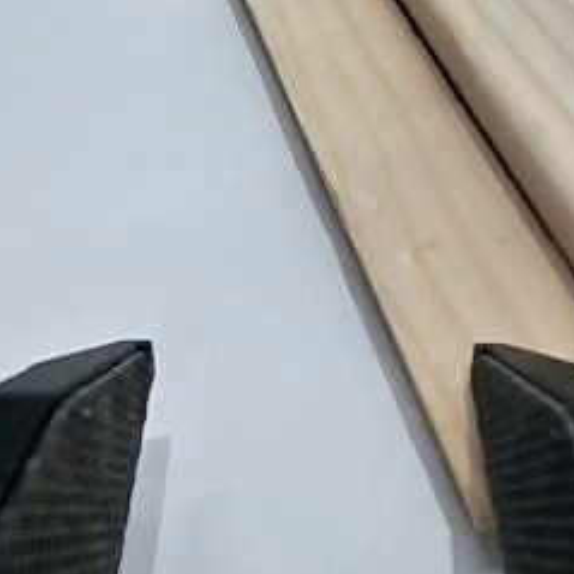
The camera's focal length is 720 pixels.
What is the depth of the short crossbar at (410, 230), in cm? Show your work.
Actual span ≈ 3.0 cm
Edges: (353, 255), (512, 186)
Span in pixels = √((512 - 353)² + (255 - 186)²) = 173 px
Distance = focal length · actual span / span in pixels = 720 · 3.0 / 173 = 12.5 cm
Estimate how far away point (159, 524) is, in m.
0.116
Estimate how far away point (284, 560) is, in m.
0.108
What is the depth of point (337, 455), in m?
0.116
